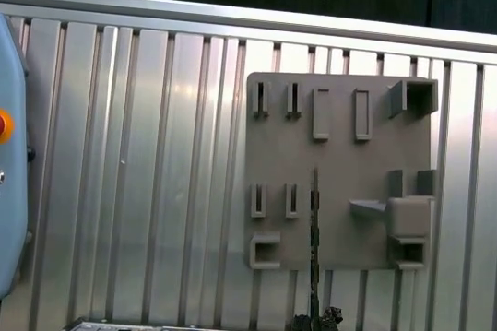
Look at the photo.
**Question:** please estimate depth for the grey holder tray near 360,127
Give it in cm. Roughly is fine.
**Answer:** ~40 cm

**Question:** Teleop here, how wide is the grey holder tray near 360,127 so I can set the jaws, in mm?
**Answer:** ~199 mm

